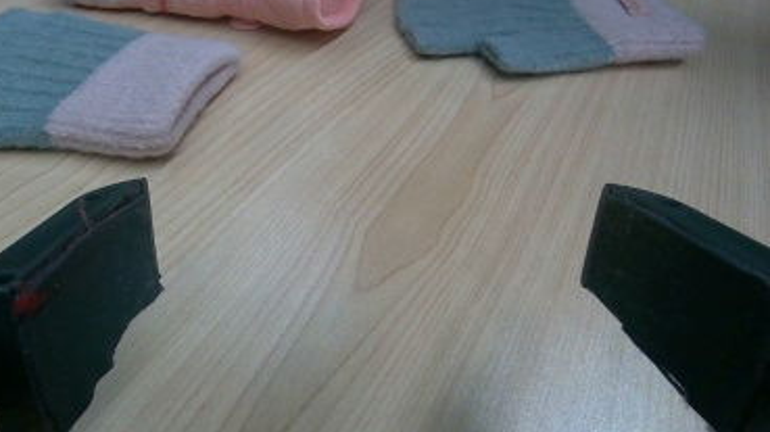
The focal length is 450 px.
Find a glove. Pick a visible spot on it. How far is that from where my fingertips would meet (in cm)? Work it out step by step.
Where the fingertips would meet: at (366, 214), depth ≈ 11.4 cm
Glove: at (549, 28), depth ≈ 25.1 cm
Ahead = object depth − fingertip depth = 25.1 − 11.4 = 13.7 cm
Right of the fingertips ≈ 11.4 cm
Down from the fingertips ≈ -9.4 cm
Distance = √(ahead² + right² + down²) = √(13.7² + 11.4² + (-9.4)²) = 20.1 cm
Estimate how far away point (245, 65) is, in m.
0.236
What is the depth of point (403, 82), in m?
0.228
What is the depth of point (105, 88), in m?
0.193
